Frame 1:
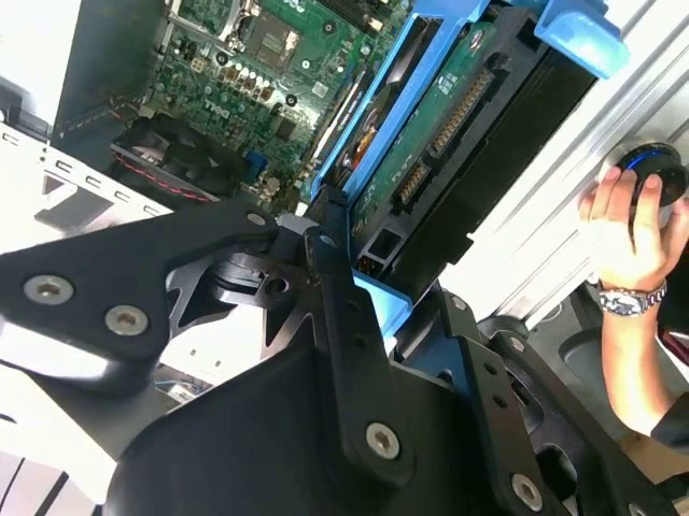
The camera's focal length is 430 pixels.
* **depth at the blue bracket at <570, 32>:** 3.6 inches.
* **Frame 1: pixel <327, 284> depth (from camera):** 3.7 inches.
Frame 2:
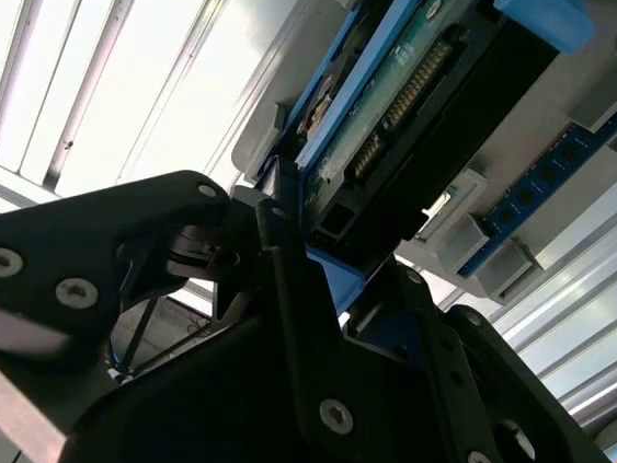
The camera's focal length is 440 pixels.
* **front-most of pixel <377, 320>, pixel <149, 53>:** Pixel <377, 320>.
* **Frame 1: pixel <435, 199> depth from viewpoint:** 4.7 inches.
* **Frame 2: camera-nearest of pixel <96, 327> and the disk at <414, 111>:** Pixel <96, 327>.
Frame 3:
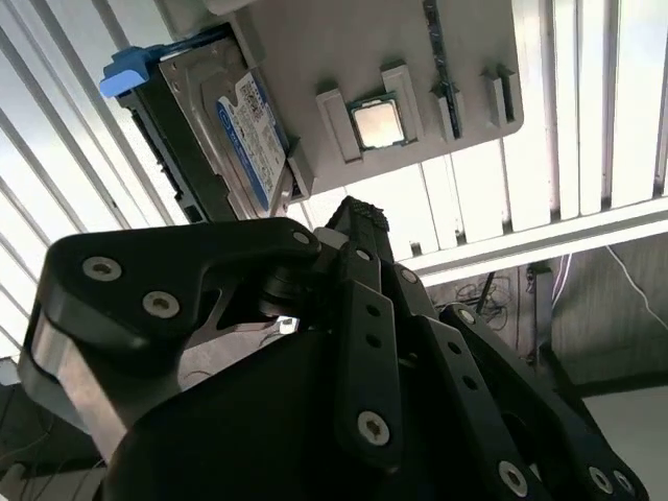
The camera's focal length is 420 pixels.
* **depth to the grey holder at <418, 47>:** 10.8 inches.
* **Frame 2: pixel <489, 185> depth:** 10.5 inches.
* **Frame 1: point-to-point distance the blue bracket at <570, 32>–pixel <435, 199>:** 1.9 inches.
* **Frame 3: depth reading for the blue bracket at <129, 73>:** 5.5 inches.
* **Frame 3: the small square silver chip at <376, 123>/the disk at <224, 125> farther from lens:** The small square silver chip.
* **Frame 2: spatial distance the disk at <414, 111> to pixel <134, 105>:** 7.8 inches.
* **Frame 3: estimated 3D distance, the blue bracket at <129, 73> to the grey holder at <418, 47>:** 7.8 inches.
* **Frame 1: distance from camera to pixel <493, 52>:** 4.1 inches.
